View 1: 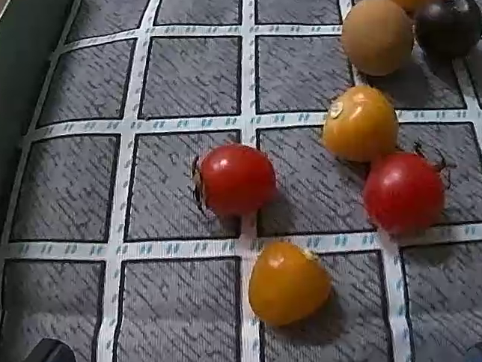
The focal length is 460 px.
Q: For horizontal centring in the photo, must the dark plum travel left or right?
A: left
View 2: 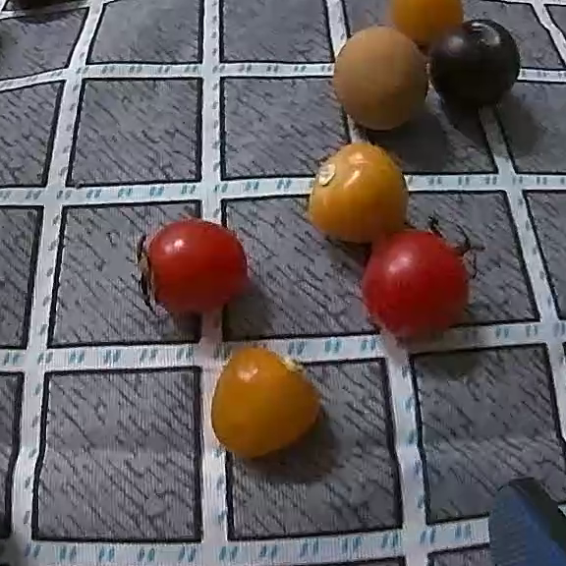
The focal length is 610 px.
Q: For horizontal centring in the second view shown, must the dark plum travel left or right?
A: left
